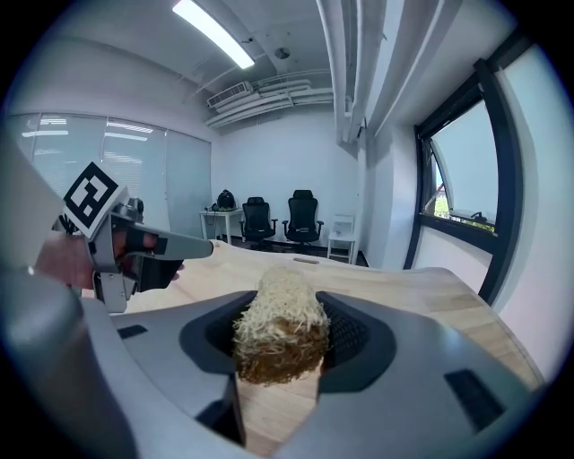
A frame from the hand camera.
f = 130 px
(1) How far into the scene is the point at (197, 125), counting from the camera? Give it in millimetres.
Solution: 2217 millimetres
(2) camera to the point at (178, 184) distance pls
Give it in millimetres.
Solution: 2141 millimetres
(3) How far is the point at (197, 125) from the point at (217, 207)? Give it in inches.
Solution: 76.1 inches
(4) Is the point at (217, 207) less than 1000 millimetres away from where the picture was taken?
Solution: no
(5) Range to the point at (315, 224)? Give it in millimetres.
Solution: 2374 millimetres
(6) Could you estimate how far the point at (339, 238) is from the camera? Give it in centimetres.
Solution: 200.0 centimetres
